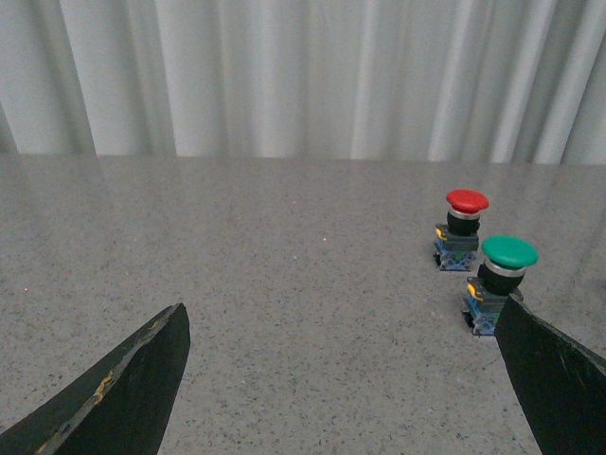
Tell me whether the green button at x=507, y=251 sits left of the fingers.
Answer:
no
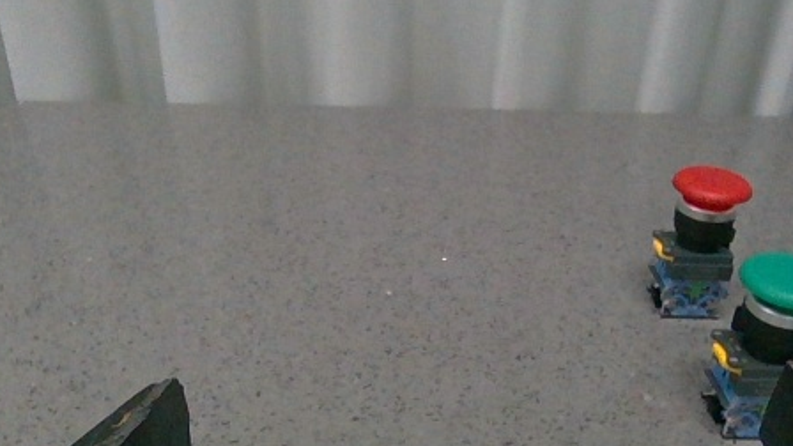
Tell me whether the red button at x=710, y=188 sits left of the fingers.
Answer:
no
